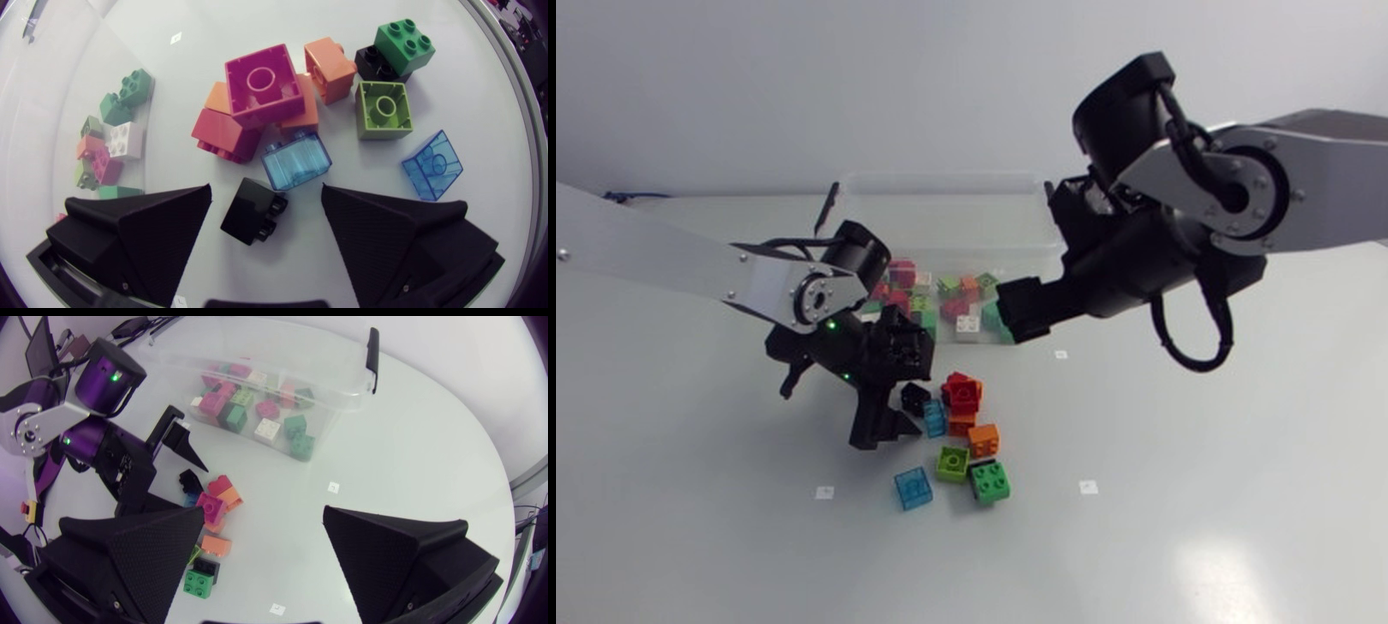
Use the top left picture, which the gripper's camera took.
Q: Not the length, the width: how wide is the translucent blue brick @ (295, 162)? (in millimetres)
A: About 21 millimetres.
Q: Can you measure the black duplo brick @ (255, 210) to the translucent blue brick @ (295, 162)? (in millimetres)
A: Close to 31 millimetres.
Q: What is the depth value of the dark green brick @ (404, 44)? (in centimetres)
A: 8.3 centimetres, roughly.
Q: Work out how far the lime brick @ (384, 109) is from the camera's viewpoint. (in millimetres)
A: I'd estimate 106 millimetres.
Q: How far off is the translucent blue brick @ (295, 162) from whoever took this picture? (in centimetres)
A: It's 9.5 centimetres away.
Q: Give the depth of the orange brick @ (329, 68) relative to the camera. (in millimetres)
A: Depth: 101 millimetres.
